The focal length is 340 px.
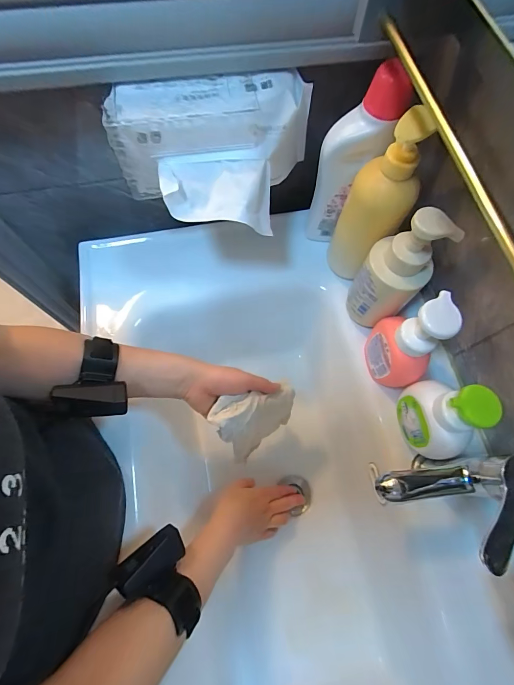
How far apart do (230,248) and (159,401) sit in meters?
0.28

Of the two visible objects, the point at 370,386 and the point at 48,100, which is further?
the point at 370,386

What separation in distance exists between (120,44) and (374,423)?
1.980 ft

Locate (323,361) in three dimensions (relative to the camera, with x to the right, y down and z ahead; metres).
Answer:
(0.118, 0.033, 0.597)

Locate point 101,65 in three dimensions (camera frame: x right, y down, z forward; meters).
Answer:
(-0.167, -0.296, 0.359)

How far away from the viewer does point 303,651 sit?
48.4 cm

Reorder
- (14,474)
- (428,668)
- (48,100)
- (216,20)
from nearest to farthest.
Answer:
(14,474) < (216,20) < (48,100) < (428,668)

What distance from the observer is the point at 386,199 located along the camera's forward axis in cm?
38.9

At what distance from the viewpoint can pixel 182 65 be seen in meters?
0.37

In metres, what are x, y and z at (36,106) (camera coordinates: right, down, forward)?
(-0.265, -0.284, 0.405)

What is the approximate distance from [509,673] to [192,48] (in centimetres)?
80.8

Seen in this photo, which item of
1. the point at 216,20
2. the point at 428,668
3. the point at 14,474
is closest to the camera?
the point at 14,474

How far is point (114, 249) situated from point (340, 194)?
0.36 m

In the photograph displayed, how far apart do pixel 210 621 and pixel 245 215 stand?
0.58 metres

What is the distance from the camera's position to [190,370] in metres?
0.41

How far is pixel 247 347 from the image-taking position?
601 millimetres

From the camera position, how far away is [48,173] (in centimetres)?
49.4

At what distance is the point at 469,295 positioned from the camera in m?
0.41

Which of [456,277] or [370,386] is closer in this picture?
[456,277]

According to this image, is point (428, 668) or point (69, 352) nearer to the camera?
point (69, 352)

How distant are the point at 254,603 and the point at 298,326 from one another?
0.45m

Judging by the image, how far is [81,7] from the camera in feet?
1.04

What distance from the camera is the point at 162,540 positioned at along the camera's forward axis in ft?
1.18
